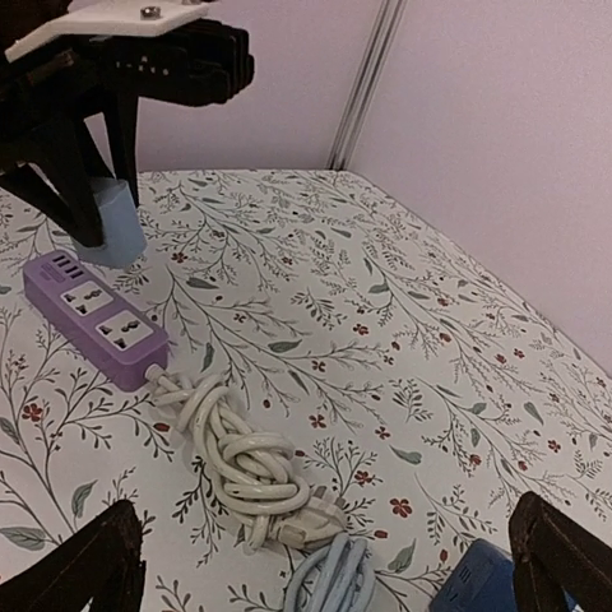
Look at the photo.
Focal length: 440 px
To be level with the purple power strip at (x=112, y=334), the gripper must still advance 0.20 metres.
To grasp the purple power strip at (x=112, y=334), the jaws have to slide left.
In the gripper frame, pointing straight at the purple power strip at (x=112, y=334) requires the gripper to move down.
